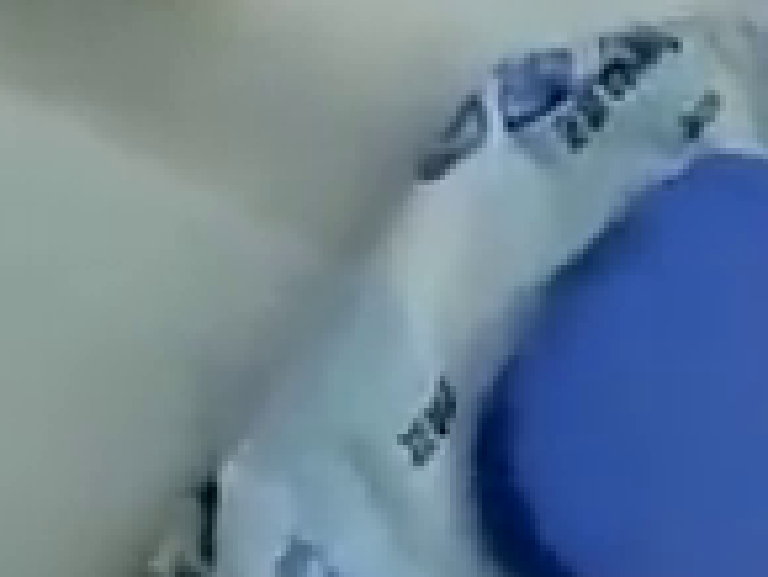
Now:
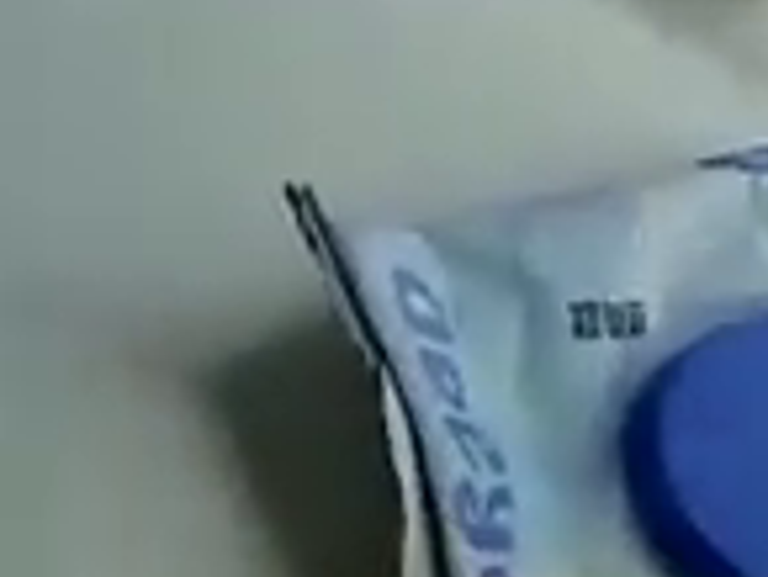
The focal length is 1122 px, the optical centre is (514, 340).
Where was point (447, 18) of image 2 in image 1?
out of view
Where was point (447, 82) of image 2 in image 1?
out of view
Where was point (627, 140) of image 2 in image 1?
out of view
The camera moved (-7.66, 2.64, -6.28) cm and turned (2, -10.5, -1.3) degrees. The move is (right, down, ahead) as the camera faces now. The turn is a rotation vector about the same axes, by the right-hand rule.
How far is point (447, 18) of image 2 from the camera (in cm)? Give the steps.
Same point in image 1: out of view, so can't triangulate
Depth by eye: about 20.1 cm
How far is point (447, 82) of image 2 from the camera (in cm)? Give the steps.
Same point in image 1: out of view, so can't triangulate
Depth by eye: about 19.3 cm
